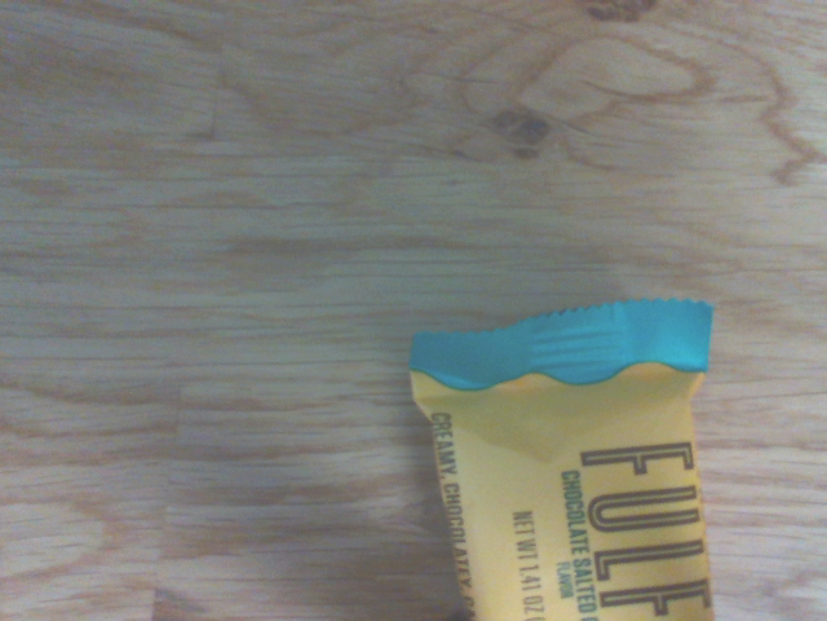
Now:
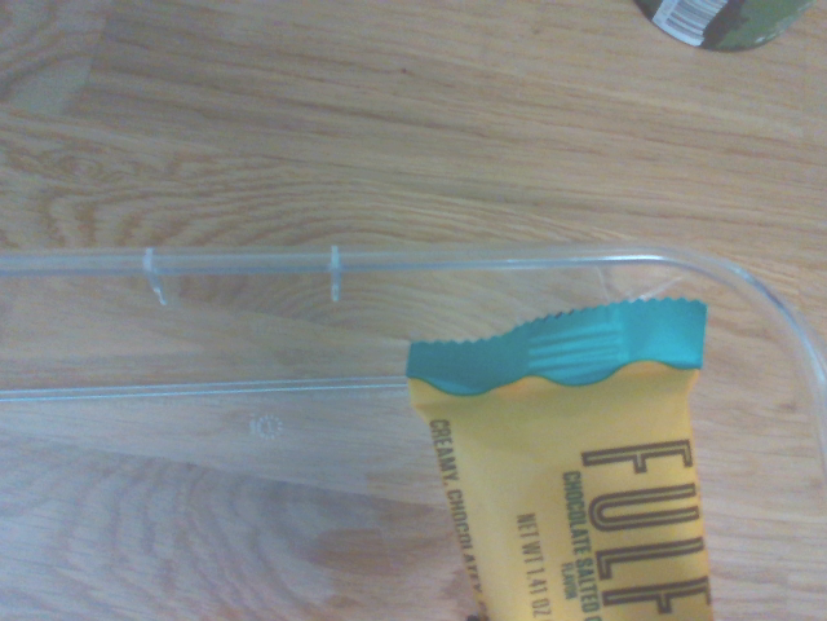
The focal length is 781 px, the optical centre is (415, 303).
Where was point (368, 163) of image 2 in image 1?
out of view
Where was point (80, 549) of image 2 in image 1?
out of view
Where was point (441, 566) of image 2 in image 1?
out of view
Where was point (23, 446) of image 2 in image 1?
out of view
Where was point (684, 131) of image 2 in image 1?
out of view
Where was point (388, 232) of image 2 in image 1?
out of view
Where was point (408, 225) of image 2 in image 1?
out of view
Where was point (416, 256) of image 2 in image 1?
out of view
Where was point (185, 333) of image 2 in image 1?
out of view
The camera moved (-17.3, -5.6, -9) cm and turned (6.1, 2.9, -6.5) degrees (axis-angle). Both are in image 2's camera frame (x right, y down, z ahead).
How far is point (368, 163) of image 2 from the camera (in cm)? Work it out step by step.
In image 1: out of view, so can't triangulate
Estimated depth ≈ 26.4 cm
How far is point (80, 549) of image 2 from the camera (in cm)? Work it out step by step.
In image 1: out of view, so can't triangulate
Estimated depth ≈ 22.3 cm
